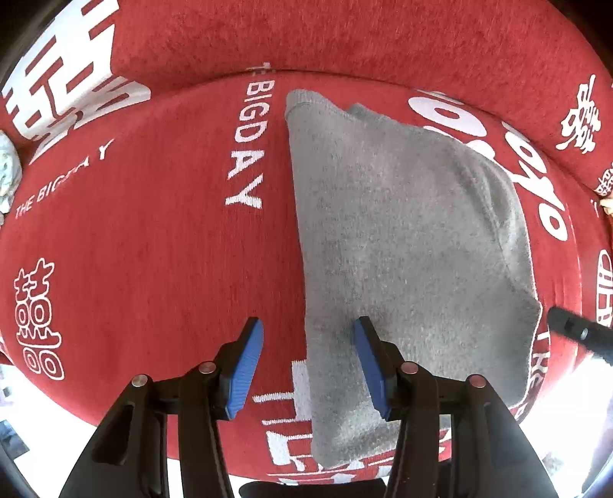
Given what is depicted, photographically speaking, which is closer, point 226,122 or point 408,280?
point 408,280

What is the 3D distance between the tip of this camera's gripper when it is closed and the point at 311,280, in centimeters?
2.3

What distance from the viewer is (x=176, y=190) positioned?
19.2 centimetres

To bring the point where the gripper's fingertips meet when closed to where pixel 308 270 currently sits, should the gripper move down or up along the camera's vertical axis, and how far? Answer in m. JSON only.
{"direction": "up", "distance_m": 0.028}

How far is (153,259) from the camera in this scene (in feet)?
0.589

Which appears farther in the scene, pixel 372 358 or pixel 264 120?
pixel 264 120

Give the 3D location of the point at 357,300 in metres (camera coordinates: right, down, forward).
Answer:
(0.027, 0.022, 0.123)

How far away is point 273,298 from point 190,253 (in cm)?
8.0

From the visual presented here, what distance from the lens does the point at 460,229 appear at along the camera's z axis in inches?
5.72

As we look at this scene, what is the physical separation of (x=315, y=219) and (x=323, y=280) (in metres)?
0.036

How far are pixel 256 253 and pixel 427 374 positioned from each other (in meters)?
0.144

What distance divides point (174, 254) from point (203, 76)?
23.6 cm

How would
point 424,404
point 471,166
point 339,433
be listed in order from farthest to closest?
point 471,166 → point 339,433 → point 424,404

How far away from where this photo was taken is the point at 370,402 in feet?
0.382

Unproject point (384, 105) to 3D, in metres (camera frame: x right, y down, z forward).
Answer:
(0.091, -0.180, 0.225)

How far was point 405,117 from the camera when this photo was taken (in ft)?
0.731

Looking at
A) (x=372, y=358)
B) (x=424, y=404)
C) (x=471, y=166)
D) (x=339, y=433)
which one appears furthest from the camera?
(x=471, y=166)

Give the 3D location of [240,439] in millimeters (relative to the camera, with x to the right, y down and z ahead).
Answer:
(-58, 158, 156)

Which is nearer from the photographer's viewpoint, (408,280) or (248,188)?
(408,280)

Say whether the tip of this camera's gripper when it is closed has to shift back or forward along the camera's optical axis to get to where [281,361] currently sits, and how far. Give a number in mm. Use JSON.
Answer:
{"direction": "forward", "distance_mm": 34}

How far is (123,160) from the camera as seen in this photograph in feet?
0.639

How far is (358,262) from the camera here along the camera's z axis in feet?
0.419

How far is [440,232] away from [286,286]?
0.117m

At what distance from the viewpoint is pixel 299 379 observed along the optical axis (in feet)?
0.532

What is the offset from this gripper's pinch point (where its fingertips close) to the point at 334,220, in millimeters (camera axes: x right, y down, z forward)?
(16, -56, 2)

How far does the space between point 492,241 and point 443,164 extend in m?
0.076

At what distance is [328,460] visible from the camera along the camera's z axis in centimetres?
11.6
